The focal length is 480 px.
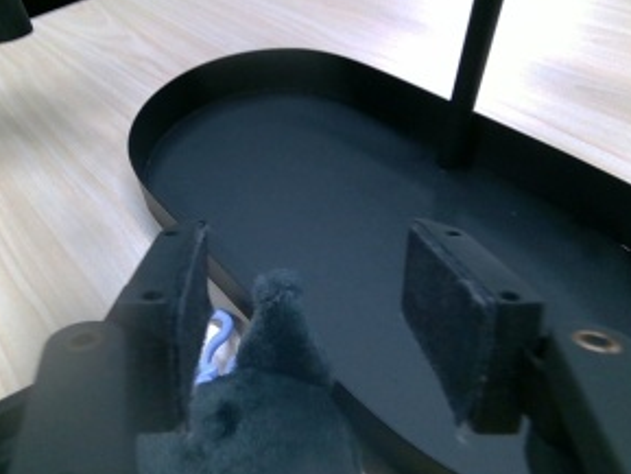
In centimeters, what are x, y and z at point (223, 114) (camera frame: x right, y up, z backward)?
(-6.0, 8.0, -30.3)

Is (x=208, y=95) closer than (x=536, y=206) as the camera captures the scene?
No

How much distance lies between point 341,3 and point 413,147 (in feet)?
0.69

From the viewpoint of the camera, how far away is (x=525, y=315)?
73mm

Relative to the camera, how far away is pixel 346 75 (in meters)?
0.29

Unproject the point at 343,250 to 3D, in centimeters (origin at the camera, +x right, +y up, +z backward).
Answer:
(1.3, -0.6, -22.8)

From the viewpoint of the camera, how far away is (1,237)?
234mm

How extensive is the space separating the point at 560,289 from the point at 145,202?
0.20 metres

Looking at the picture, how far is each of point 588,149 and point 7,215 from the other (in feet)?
1.07

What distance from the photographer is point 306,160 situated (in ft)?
0.89

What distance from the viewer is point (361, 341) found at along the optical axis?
197 mm

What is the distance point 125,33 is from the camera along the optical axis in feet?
1.27

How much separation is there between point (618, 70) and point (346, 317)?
0.909 ft

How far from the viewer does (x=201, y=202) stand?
0.25m

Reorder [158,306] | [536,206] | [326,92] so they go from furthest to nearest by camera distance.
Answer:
[326,92], [536,206], [158,306]

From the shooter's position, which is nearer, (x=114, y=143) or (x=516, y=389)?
(x=516, y=389)

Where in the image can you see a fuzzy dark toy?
[267, 400]

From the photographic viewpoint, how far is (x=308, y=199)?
0.25 metres
